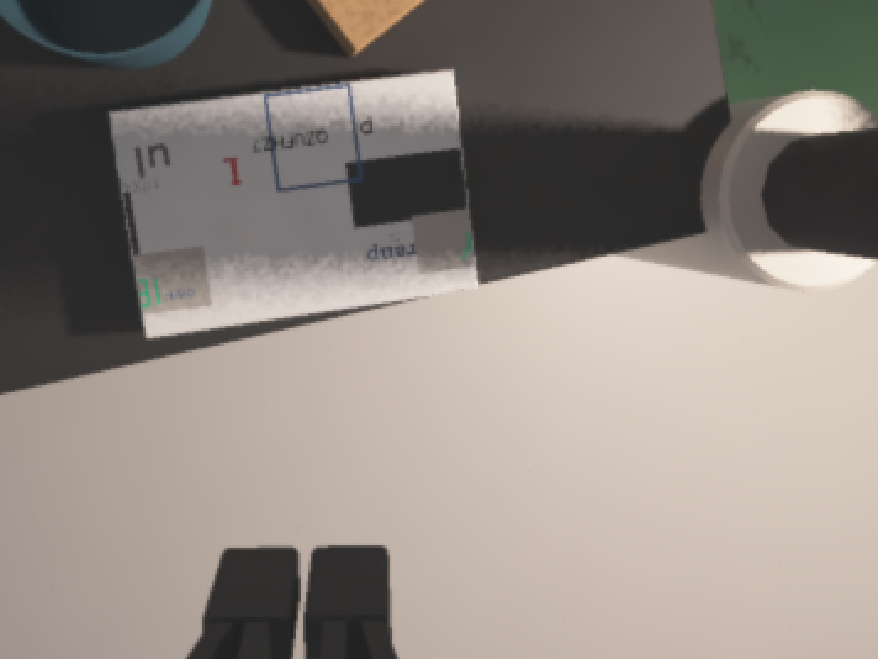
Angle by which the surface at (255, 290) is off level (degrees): 0
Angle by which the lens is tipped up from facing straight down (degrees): 14
